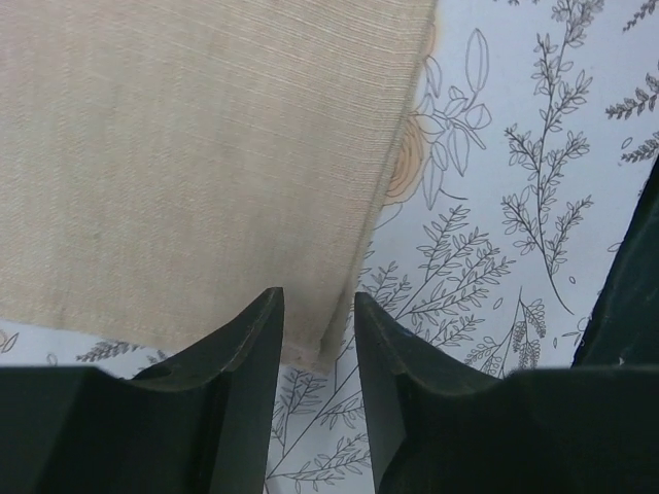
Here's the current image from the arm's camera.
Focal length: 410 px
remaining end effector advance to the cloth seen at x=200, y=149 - 1.4 inches.
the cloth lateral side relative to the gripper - Left.
